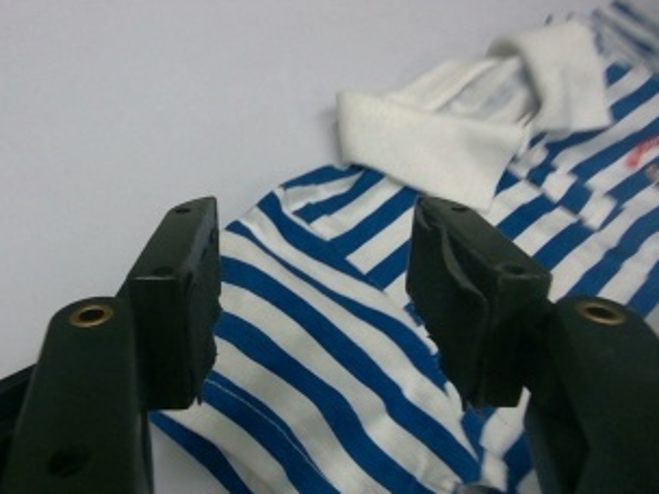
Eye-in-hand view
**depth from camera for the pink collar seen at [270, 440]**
I don't see the pink collar anywhere in the frame.

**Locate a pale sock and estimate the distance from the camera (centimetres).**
This photo doesn't show any pale sock.

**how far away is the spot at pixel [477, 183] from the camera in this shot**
22.3 centimeters

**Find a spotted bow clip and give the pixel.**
The camera can't see the spotted bow clip from here.

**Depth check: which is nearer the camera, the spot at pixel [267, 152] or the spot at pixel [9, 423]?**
the spot at pixel [9, 423]

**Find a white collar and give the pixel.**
[460, 122]

